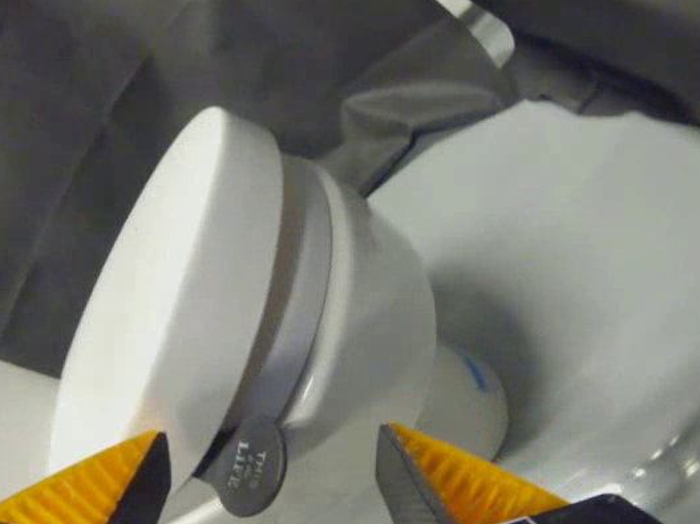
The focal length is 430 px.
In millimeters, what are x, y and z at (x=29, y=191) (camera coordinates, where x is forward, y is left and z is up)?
(731, 688, 184)

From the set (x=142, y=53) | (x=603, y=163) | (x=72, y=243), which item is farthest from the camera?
(x=72, y=243)

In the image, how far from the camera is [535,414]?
0.474 metres

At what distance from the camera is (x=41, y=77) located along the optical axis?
0.620 metres

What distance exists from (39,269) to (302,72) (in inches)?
32.18

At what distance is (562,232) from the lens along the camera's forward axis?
0.580 meters

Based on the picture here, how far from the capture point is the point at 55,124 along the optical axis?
69.3cm

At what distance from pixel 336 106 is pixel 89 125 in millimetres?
555

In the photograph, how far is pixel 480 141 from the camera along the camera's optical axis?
0.824 metres

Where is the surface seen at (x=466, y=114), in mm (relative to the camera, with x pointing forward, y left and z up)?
(840, -260, 354)

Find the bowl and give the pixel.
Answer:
[371,313]

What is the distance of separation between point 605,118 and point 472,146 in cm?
30.6

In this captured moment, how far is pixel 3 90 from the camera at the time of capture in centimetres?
58.4

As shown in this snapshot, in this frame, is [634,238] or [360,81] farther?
[360,81]

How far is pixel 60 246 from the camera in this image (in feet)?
2.733

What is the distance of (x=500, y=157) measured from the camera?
757 millimetres

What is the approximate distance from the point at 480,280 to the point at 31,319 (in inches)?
41.38

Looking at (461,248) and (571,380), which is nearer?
(571,380)
